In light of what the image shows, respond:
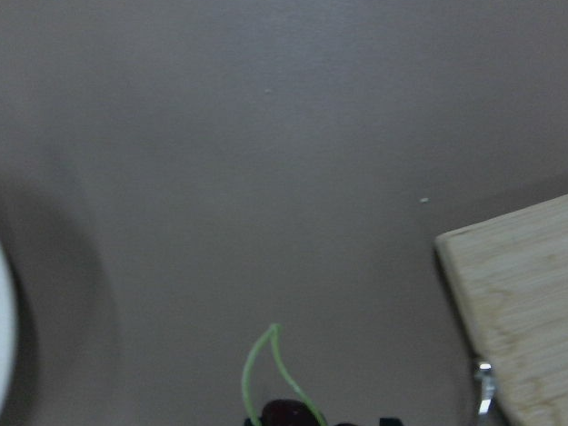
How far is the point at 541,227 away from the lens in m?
0.207

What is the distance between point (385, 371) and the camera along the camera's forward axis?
213 mm

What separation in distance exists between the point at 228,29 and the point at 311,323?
16.9cm

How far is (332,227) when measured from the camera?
0.224 m

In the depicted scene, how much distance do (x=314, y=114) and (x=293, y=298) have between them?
100 millimetres

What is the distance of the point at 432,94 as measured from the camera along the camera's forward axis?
0.233 metres

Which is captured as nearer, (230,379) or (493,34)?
(230,379)

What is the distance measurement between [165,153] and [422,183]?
0.140 m

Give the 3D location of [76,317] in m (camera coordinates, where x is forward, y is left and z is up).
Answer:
(0.219, 0.107, -0.054)

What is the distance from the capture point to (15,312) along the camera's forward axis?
21.9cm

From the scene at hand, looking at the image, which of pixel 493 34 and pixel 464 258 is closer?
pixel 464 258

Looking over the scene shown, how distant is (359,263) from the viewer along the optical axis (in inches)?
8.71

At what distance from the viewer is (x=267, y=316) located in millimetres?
219

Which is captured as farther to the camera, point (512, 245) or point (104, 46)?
point (104, 46)

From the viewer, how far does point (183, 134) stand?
23.1 centimetres

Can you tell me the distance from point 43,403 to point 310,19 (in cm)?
25.0

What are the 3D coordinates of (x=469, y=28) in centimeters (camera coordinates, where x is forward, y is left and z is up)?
(23.7, -10.5, 10.5)

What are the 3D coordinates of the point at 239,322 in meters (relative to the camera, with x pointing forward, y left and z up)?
(0.218, 0.023, -0.057)

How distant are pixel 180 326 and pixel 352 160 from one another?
127mm

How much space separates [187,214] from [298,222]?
59 millimetres

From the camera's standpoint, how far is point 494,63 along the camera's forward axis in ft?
0.769
